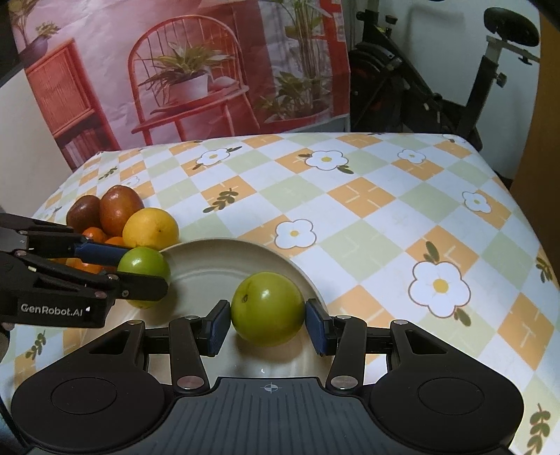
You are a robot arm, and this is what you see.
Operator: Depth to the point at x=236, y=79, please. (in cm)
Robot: About 83.9cm.
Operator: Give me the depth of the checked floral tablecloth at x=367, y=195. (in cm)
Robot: Depth: 26.7cm.
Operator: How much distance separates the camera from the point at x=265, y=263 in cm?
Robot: Its depth is about 20.5cm.
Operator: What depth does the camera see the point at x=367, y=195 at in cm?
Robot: Depth: 26.7cm.
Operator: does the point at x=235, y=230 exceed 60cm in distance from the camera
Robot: No
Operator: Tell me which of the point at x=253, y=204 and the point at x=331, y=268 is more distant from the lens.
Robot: It's the point at x=253, y=204.
